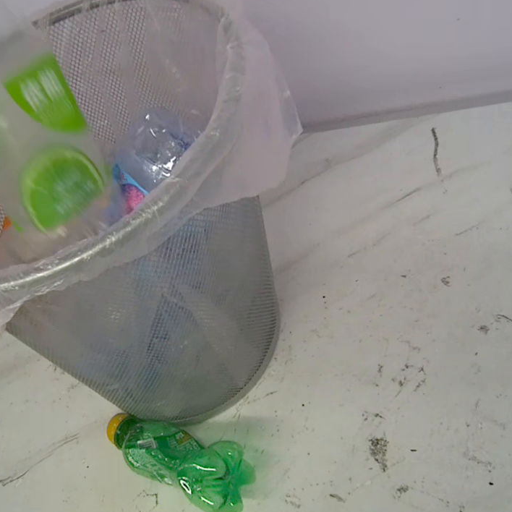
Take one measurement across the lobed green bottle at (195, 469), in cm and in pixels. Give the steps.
Real size: about 11.5 cm
Edges: (117, 447), (247, 485)
Size in pixels = sqrt((247 - 117)^2 + (485 - 447)^2) = 135 px
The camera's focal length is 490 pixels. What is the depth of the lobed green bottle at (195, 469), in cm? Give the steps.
Distance = focal length * real size / size in pixels = 490 * 11.5 / 135 = 41.7 cm
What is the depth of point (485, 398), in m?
0.409
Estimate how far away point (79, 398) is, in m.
0.544
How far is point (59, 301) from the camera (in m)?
0.273
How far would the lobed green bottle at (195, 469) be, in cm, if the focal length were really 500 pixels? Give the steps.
Distance = focal length * real size / size in pixels = 500 * 11.5 / 135 = 42.6 cm
